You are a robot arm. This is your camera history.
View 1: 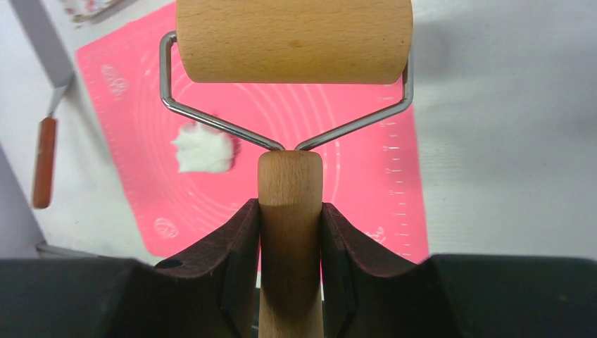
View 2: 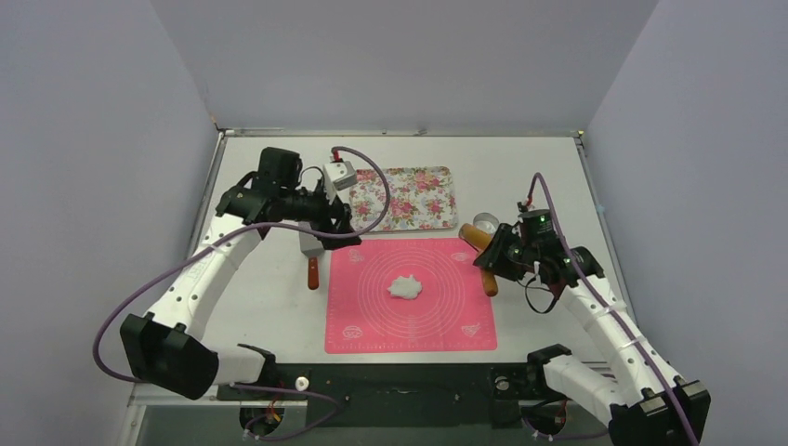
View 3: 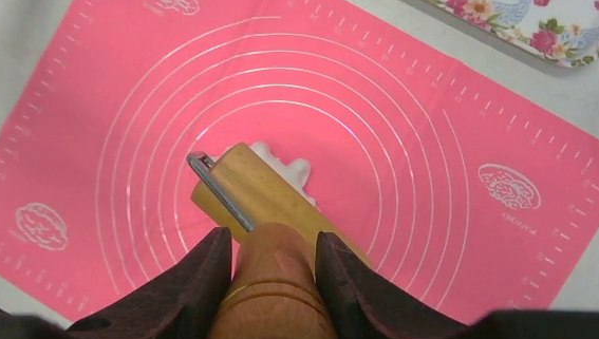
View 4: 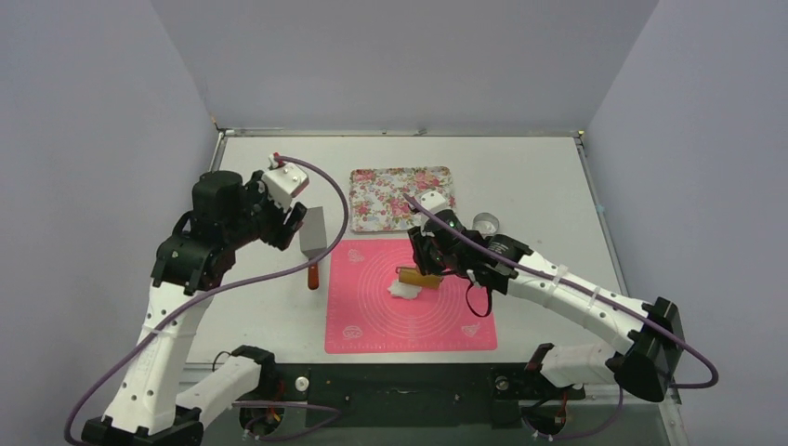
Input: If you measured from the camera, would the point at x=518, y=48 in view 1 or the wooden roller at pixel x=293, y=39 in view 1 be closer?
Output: the wooden roller at pixel x=293, y=39 in view 1
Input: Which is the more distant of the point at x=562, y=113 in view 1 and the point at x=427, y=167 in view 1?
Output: the point at x=427, y=167 in view 1
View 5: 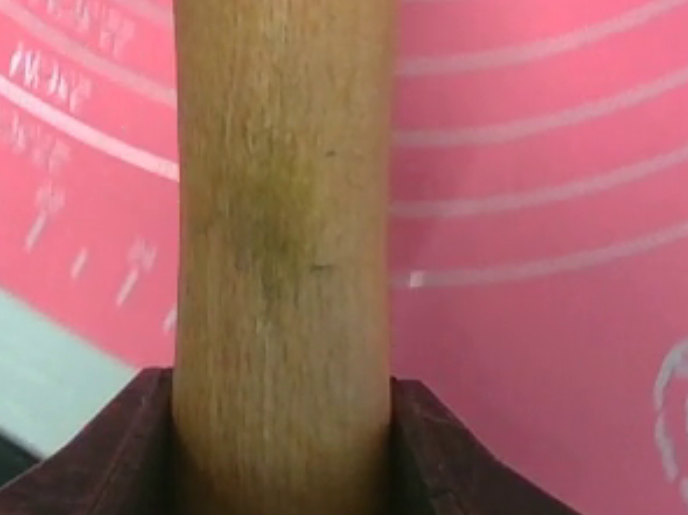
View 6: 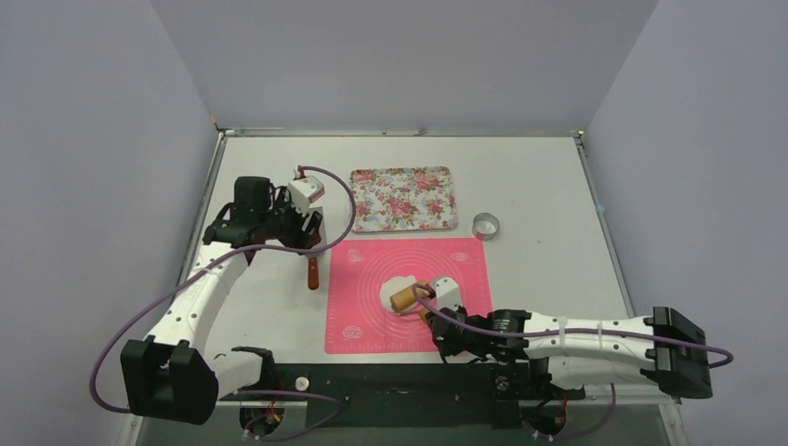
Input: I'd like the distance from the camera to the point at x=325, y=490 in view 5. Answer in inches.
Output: 4.9in
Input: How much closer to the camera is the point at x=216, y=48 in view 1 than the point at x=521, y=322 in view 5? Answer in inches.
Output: 2.5in
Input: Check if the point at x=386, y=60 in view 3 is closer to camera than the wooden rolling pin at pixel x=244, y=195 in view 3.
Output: no
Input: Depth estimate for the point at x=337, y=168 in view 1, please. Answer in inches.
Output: 10.6in
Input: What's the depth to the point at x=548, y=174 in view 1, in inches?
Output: 7.8in
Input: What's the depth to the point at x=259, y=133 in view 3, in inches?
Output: 12.7in
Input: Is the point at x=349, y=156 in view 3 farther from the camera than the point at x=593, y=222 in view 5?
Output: yes
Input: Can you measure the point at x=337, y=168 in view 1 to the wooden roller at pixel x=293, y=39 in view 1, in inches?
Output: 6.5in
